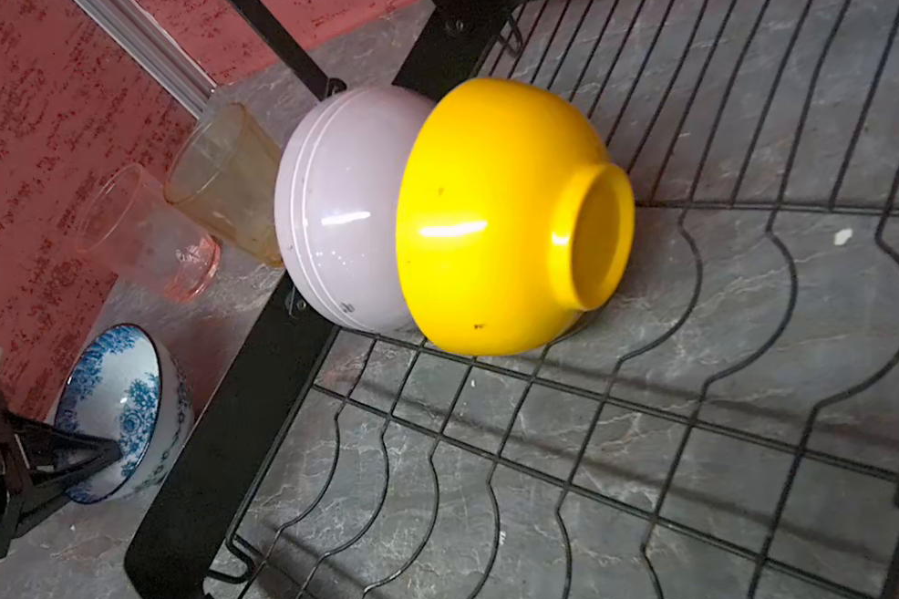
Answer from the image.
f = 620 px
To tow the pink tumbler closer to the centre of the photo, which side of it should the rope be tied to, left or right?
1. right
2. left
Answer: 1. right
Suppose the photo fades out column by column, beginning on the right. Is the blue-and-white bowl at (126, 397) gone before the middle of the picture?
1. no
2. yes
Answer: 1. no
